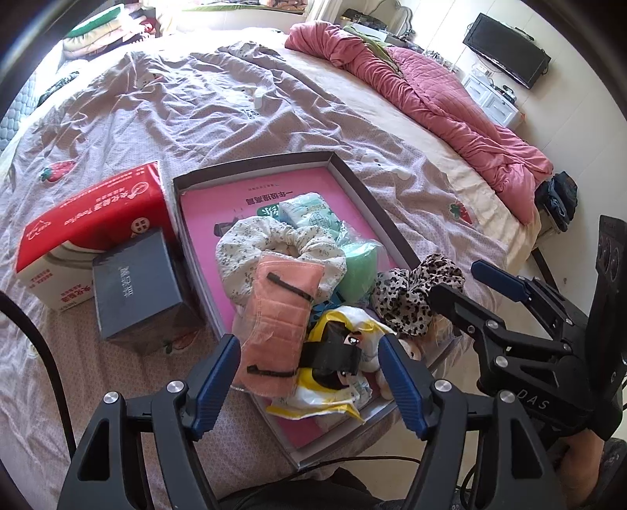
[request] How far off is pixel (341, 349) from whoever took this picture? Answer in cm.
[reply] 15.3 centimeters from the camera.
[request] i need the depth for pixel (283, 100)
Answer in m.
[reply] 0.369 meters or so.
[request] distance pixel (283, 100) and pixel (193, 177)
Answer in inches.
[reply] Straight line: 10.6 inches.
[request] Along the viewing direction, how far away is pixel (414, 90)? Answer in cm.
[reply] Maybe 59.7 centimeters.
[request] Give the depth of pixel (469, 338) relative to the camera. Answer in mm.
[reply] Close to 308 millimeters.
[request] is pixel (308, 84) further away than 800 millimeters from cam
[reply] No
